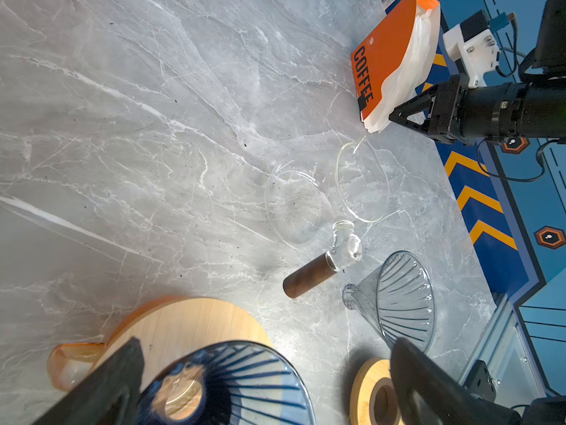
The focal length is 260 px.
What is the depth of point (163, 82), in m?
0.278
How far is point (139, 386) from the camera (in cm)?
9.1
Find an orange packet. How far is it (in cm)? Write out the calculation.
Location: (383, 62)
Endpoints: (368, 35), (422, 83)
Apparent size = sqrt((422 - 368)^2 + (83 - 35)^2) = 72 px
Actual size ≈ 11.6 cm
Distance = focal length * actual size / apparent size = 260 * 11.6 / 72 = 41.9 cm
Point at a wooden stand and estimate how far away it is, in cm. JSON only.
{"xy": [181, 323], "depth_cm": 15.0}
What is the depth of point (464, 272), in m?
0.529
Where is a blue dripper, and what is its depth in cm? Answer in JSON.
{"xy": [229, 387], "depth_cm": 15.4}
